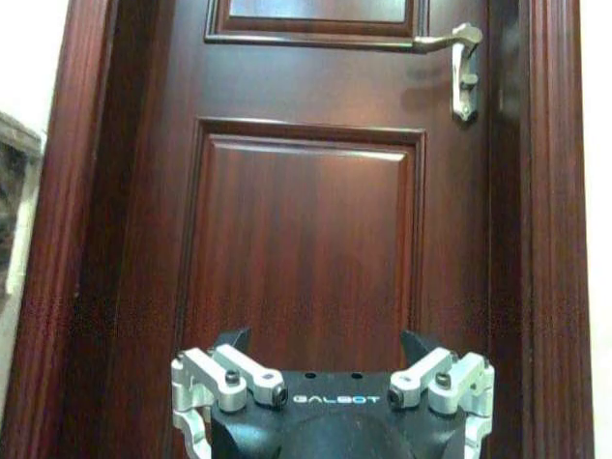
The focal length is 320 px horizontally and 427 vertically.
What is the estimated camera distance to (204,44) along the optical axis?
0.62 m

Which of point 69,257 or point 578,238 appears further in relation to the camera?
point 69,257

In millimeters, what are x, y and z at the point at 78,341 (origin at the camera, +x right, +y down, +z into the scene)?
(-352, 130, 486)

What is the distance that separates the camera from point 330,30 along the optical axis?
599 mm

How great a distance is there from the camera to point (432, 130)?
1.826 ft

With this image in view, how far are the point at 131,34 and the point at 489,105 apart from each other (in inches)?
25.42

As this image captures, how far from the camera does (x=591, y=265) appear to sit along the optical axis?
0.43m

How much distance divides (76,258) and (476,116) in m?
0.68

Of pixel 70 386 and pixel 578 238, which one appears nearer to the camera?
pixel 578 238

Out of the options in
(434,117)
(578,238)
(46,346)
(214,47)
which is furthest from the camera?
(214,47)

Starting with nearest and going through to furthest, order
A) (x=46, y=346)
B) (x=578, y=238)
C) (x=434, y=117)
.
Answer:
(x=578, y=238) < (x=46, y=346) < (x=434, y=117)

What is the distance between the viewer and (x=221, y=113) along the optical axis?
59.7cm

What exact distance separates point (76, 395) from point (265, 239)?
344 millimetres

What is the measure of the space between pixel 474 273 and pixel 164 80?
628 mm

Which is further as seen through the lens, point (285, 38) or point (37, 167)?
point (285, 38)

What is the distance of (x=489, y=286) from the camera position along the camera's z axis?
0.51 metres

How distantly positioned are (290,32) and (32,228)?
498mm

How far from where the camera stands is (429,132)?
556 mm

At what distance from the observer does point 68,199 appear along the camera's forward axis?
485 millimetres

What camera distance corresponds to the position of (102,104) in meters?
0.51

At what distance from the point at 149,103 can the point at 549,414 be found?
742 millimetres

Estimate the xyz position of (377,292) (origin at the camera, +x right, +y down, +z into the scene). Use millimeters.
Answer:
(122, 80, 534)

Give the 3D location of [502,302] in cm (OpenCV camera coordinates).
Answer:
(30.1, 8.4, 47.3)
